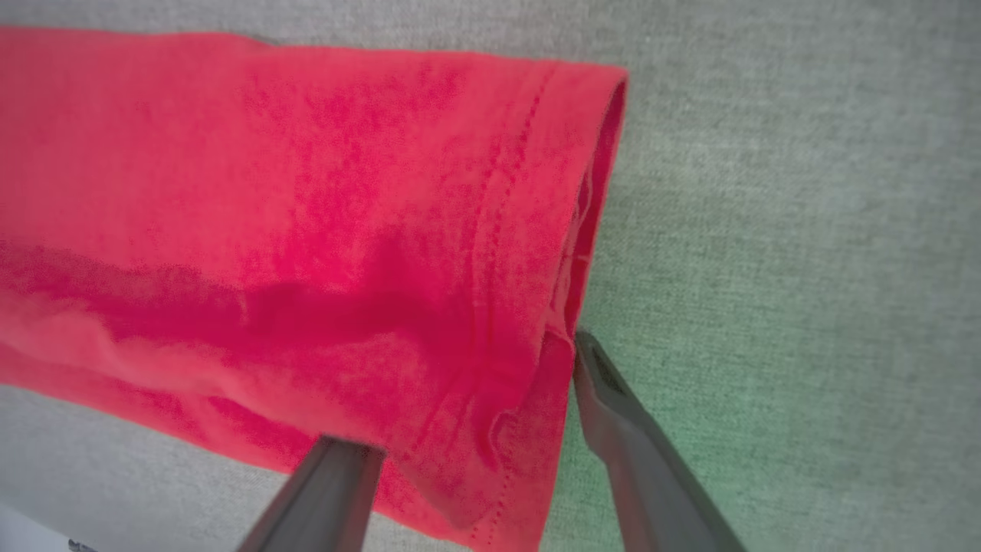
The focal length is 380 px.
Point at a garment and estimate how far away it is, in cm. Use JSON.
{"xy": [306, 231], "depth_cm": 10.1}
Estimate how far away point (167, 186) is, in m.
0.109
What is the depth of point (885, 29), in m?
0.077
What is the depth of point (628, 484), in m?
0.067
